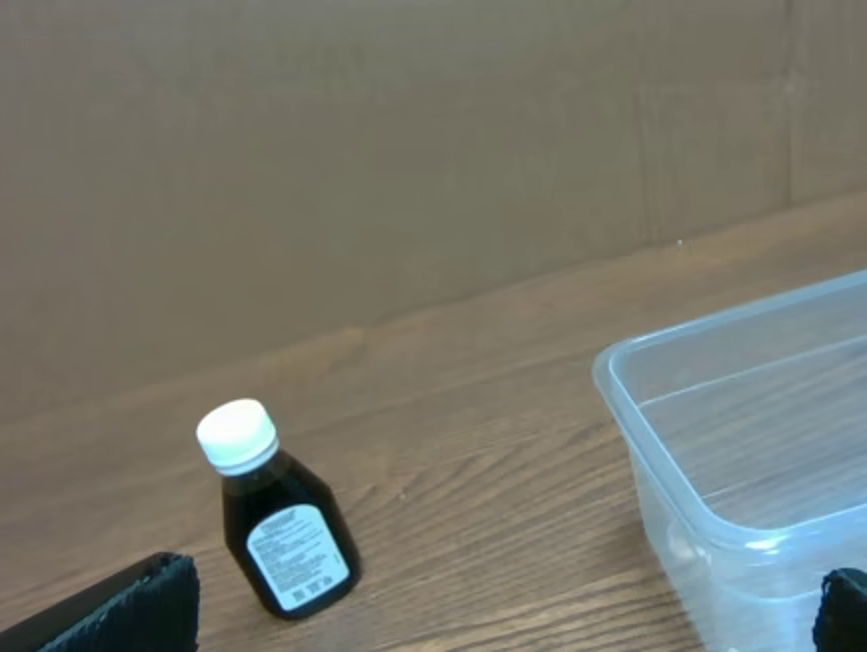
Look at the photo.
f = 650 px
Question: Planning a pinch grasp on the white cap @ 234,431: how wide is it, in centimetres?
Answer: 3.0 cm.

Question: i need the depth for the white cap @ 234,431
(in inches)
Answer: 10.9 in.

